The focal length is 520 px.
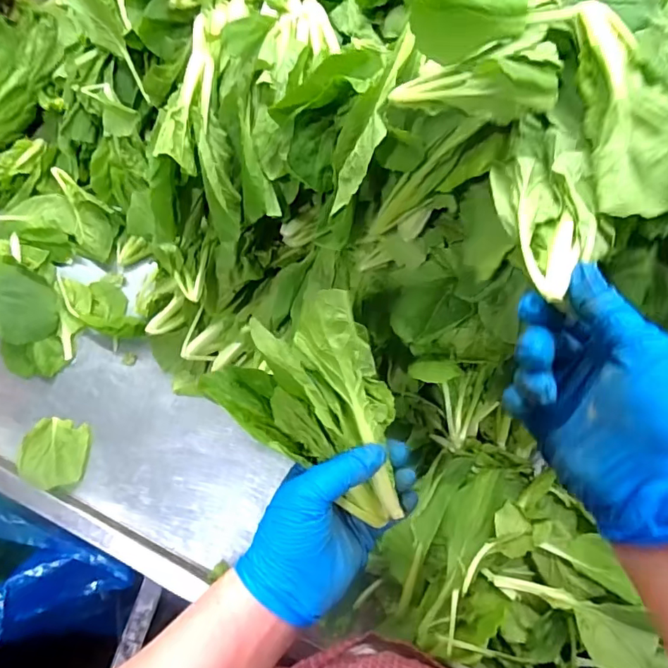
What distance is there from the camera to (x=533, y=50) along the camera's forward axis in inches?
12.91

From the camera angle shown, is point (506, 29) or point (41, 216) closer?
point (506, 29)

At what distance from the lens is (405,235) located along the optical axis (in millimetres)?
435

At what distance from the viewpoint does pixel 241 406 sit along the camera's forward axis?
37.2 centimetres

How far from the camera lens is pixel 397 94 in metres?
0.357

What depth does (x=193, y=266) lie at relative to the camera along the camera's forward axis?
20.15 inches

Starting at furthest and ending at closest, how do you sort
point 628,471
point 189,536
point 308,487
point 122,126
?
1. point 122,126
2. point 189,536
3. point 308,487
4. point 628,471

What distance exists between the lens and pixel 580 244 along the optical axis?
295 millimetres

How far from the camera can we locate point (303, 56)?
1.360ft

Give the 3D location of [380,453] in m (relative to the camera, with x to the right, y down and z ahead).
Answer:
(0.031, 0.080, 0.348)

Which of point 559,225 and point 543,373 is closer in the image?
point 543,373

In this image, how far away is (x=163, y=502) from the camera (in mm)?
536

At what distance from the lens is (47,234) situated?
0.612 m

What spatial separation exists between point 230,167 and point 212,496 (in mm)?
329

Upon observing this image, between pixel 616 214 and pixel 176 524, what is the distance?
47.6 cm

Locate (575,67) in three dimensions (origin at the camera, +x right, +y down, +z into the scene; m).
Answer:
(0.158, -0.175, 0.340)

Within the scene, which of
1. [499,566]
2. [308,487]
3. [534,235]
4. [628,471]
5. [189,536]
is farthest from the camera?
[189,536]

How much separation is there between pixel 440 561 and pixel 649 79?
39.8 cm

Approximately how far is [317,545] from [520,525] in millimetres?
215

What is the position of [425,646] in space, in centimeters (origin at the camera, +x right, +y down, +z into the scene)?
(7.8, 26.8, 44.4)

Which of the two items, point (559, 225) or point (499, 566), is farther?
point (499, 566)

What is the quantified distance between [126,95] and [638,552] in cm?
65.2

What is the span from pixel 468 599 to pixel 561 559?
0.304 ft
